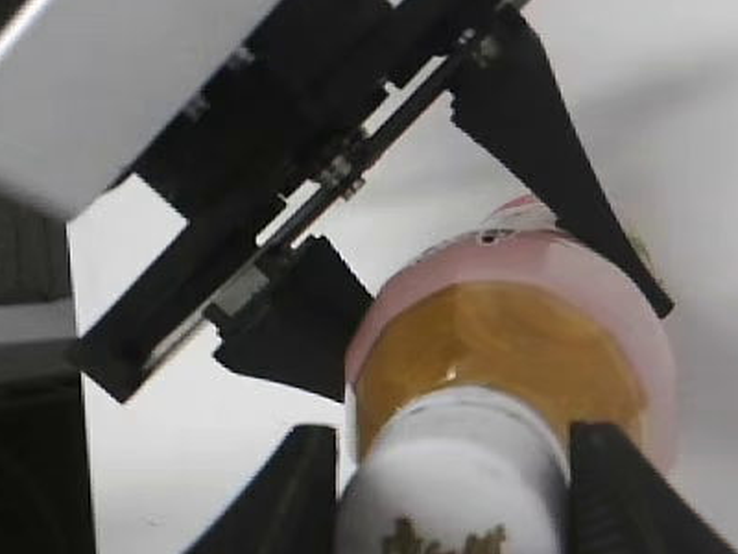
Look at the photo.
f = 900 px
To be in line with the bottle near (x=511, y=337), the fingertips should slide 0.3 inches right.
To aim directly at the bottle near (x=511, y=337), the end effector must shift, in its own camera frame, up.
